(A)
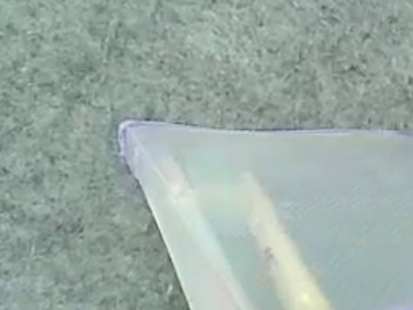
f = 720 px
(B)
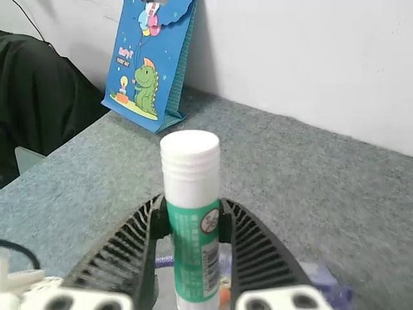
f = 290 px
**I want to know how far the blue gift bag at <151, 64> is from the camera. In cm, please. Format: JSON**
{"estimate_cm": 59.1}

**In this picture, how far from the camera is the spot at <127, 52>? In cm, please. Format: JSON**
{"estimate_cm": 62.7}

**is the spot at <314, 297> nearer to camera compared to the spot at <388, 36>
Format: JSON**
{"estimate": true}

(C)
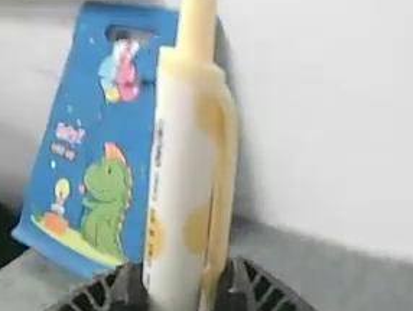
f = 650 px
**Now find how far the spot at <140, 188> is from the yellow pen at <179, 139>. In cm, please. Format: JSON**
{"estimate_cm": 52.0}

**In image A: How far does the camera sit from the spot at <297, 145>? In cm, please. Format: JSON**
{"estimate_cm": 28.6}

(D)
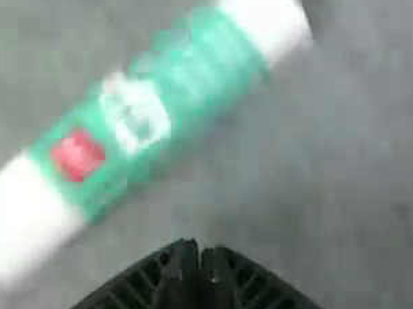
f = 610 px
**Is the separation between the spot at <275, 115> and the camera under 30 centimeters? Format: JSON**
{"estimate": true}

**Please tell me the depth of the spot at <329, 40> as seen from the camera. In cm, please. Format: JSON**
{"estimate_cm": 13.3}

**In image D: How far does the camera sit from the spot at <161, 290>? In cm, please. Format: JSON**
{"estimate_cm": 11.6}

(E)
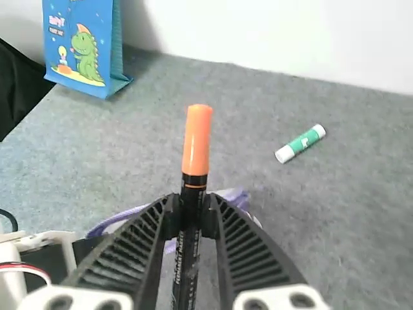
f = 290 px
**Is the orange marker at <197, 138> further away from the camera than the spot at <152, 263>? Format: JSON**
{"estimate": true}

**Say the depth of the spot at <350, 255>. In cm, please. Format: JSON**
{"estimate_cm": 34.9}

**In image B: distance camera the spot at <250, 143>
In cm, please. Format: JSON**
{"estimate_cm": 52.4}

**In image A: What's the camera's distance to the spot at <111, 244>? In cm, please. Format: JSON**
{"estimate_cm": 28.8}

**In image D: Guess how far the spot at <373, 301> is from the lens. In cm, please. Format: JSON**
{"estimate_cm": 12.9}

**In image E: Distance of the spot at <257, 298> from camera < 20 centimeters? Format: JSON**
{"estimate": true}

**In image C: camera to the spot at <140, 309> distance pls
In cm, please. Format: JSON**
{"estimate_cm": 12.0}

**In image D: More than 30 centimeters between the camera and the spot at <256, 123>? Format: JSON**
{"estimate": false}

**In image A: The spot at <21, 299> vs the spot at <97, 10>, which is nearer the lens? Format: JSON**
{"estimate": "spot at <21, 299>"}

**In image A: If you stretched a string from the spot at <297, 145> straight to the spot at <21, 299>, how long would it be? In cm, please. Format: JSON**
{"estimate_cm": 12.0}

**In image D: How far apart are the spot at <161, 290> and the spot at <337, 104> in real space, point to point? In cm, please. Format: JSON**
{"estimate_cm": 5.4}

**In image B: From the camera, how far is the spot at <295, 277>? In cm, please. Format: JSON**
{"estimate_cm": 8.5}

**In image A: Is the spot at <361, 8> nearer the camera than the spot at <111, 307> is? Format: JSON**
{"estimate": false}

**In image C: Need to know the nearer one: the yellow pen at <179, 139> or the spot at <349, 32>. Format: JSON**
{"estimate": "yellow pen at <179, 139>"}

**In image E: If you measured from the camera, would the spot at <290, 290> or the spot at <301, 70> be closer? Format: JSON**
{"estimate": "spot at <290, 290>"}

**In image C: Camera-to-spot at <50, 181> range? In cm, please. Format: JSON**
{"estimate_cm": 71.9}

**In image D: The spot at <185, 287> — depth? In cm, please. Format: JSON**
{"estimate_cm": 12.0}

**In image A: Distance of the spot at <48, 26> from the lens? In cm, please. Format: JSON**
{"estimate_cm": 30.9}

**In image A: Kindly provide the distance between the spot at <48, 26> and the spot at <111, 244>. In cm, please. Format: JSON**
{"estimate_cm": 9.2}

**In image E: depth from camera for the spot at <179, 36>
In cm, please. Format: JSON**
{"estimate_cm": 59.1}

